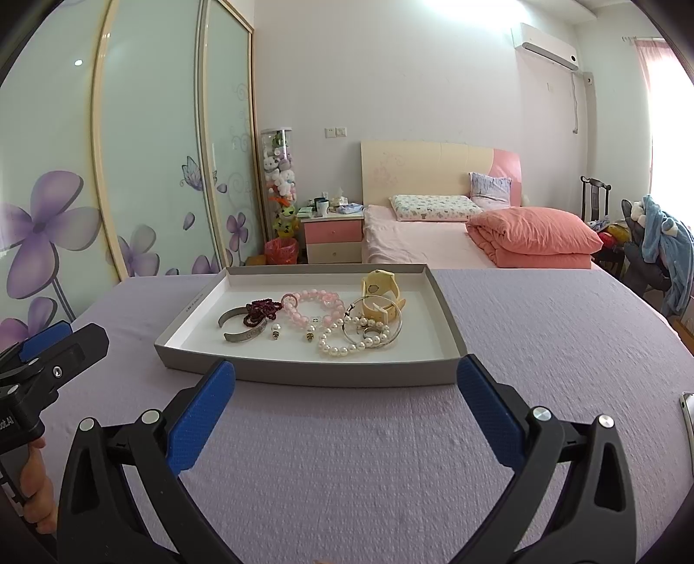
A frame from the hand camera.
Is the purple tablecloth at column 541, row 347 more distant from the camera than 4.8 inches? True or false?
True.
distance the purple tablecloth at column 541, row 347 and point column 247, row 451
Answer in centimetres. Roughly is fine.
About 33 centimetres.
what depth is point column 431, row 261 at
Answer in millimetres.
About 1207 millimetres.
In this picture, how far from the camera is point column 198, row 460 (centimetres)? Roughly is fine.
About 16 centimetres.
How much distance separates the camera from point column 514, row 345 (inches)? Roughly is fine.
About 10 inches.
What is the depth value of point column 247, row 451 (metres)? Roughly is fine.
About 0.17 metres.
